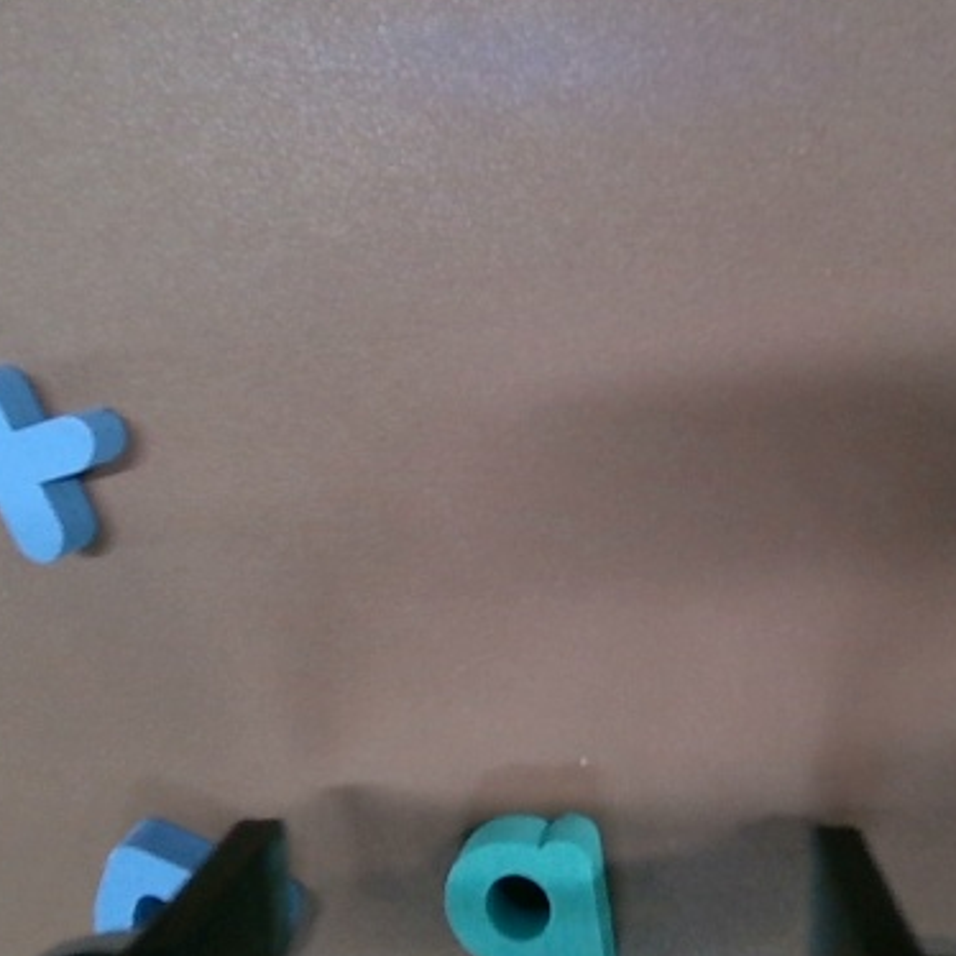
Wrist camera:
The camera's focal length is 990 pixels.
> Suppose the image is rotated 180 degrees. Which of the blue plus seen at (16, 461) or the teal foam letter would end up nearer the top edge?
the teal foam letter
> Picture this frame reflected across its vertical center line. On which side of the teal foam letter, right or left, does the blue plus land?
right
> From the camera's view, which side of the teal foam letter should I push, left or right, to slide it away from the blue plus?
left
